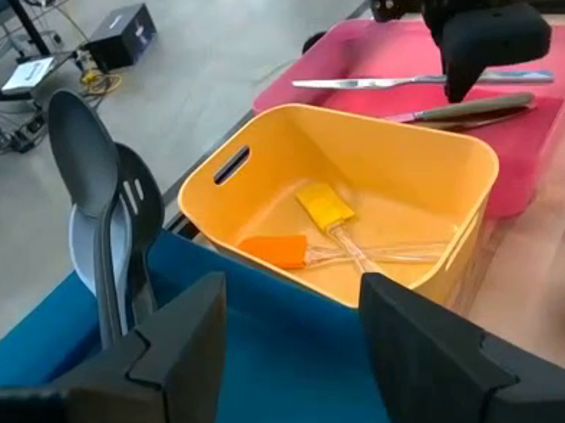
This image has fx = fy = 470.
### Suppose the picture is drawn on a screen starting at its bottom row. Which shows up first, the brown handle @ [463, 109] or the black slotted spatula @ [136, 228]?
the black slotted spatula

### Suppose the brown handle @ [463, 109] was accidentally set down in the black slotted spatula @ [136, 228]'s spot. To return it, should it go right or left in this view?
right

### Reading the photo as a north-up map, which of the grey-blue spoon @ [83, 151] or the metal knife @ [420, 81] would you reach first when walking in from its northern edge?
the metal knife

### To blur out the black slotted spatula @ [136, 228] for privacy, which half of the image should I blur, right or left?
left

### Someone behind the camera is looking at the grey-blue spoon @ [83, 151]. Which way should they turn their head to see the brown handle @ [463, 109], right or left?
right

### The arm sets a ruler down so it separates the grey-blue spoon @ [83, 151] from the metal knife @ [420, 81]. Which side of the ruler is the grey-blue spoon @ [83, 151] on in the image, left or right?
left

